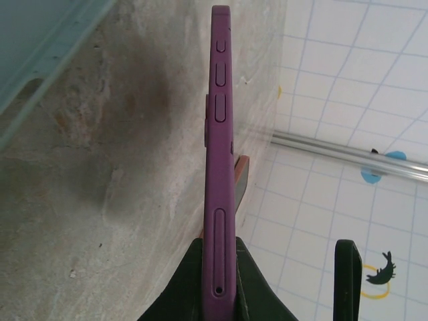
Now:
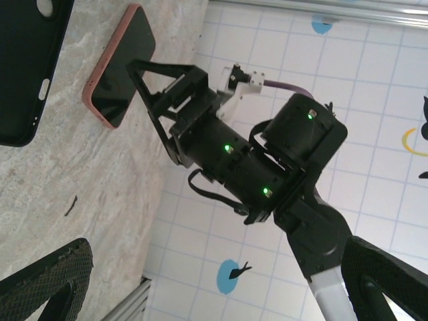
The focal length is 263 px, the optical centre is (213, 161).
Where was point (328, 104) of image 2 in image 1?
[385, 253]
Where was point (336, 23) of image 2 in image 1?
[384, 176]
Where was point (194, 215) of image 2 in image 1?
out of view
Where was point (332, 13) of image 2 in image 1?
[379, 167]
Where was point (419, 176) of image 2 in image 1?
out of view
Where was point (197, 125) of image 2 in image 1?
moved
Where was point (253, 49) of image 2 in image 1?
[306, 189]
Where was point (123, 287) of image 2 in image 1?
out of view
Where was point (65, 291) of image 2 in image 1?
on the gripper
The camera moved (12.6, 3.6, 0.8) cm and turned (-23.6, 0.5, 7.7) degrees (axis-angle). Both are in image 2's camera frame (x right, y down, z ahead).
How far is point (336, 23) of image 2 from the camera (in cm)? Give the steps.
In image 1: (384, 176)
Lens distortion: small
With the camera's turn undone = (384, 176) rotated by (23.6, -0.5, -7.7) degrees = (388, 38)
Disparity in x = 388 - 336 = 52 px
Pixels from centre = 388 - 213 = 175 px
Depth = (focal length * move right - pixels from centre * move ahead) / disparity = (263 * 12.6 - 175 * 0.8) / 52 = (3313.8 - 140) / 52 = 3173.8 / 52 = 61.0 cm
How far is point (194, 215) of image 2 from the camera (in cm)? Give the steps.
In image 1: out of view, so can't triangulate
Estimated depth ≈ 64.3 cm
